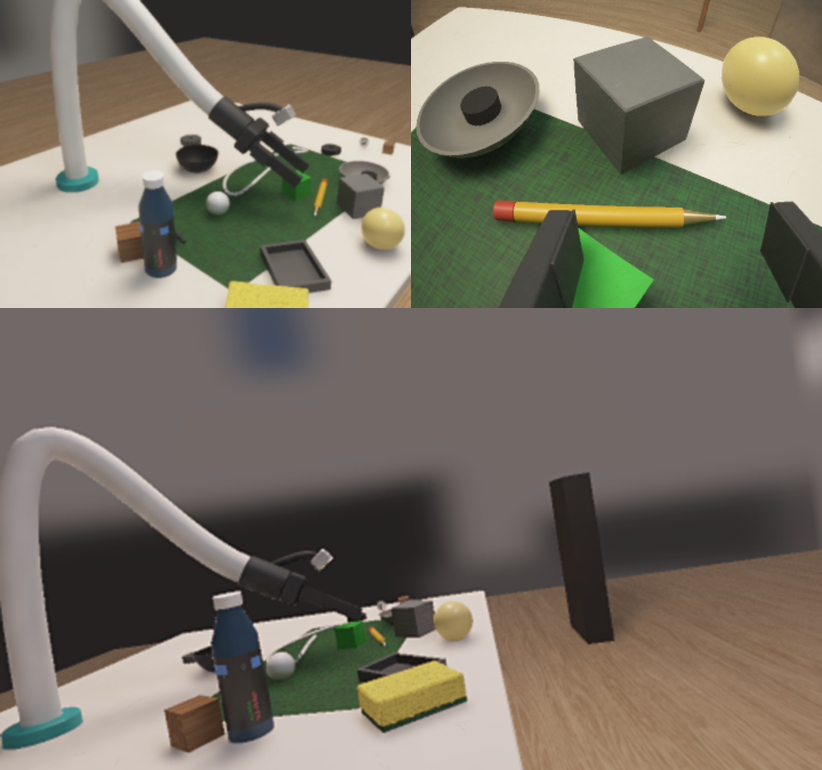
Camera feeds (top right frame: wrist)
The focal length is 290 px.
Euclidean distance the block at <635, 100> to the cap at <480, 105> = 12.4 cm
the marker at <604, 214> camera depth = 15.5 cm
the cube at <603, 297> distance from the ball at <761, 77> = 17.5 cm
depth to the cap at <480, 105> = 19.8 cm
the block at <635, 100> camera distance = 14.4 cm
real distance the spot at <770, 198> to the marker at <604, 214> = 11.5 cm
